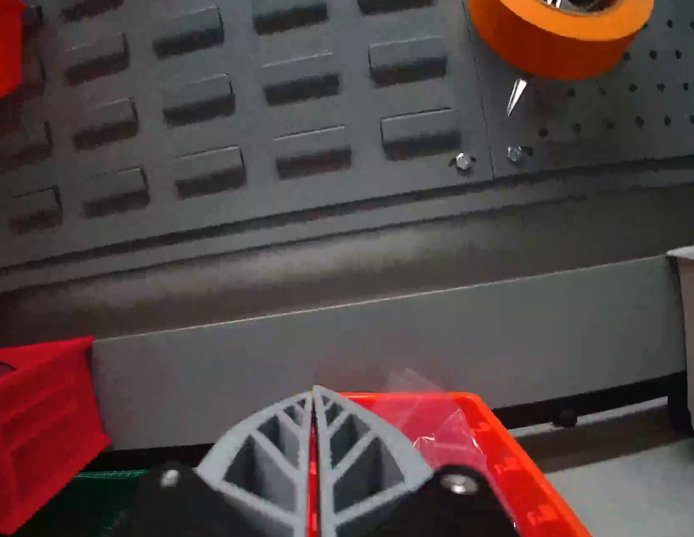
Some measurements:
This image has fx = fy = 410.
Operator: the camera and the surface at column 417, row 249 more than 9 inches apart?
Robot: Yes.
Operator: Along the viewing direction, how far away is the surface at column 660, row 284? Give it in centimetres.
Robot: 25.3
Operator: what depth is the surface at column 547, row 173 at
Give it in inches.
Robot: 11.4
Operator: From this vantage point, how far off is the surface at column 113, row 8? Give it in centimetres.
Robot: 27.1
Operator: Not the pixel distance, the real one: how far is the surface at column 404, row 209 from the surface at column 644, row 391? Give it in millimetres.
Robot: 298
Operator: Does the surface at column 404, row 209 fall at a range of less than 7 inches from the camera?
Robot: No.
